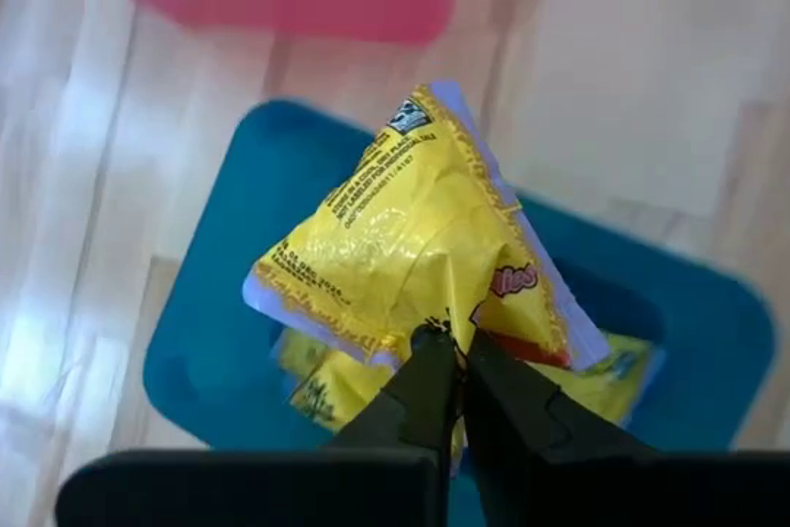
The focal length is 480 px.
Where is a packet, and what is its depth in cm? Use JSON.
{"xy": [414, 251], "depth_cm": 9.4}
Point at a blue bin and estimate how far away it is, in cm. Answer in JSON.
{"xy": [651, 294], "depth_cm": 18.2}
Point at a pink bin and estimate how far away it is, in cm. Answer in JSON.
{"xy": [407, 27], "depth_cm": 22.8}
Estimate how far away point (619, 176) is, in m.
0.20
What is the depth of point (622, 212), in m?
0.20
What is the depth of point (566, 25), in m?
0.21
